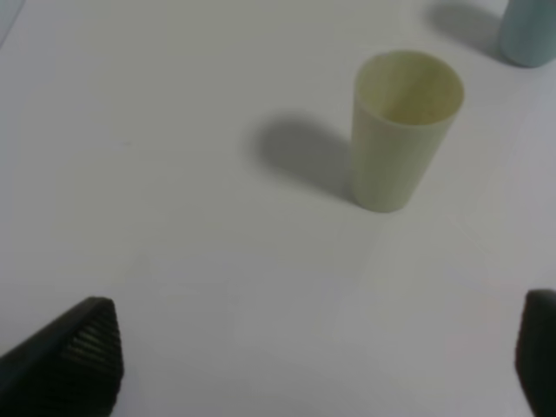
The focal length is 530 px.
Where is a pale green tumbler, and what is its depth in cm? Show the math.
Location: (408, 90)
Edges: (355, 107), (434, 151)
Size in the image = √((434 − 355)² + (151 − 107)²) = 90 px
Actual size ≈ 5.4 cm
Depth = focal length × actual size / size in the image = 530 × 5.4 / 90 = 31.8 cm
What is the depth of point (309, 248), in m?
0.349
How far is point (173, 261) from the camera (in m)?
0.341
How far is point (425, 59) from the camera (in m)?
0.293
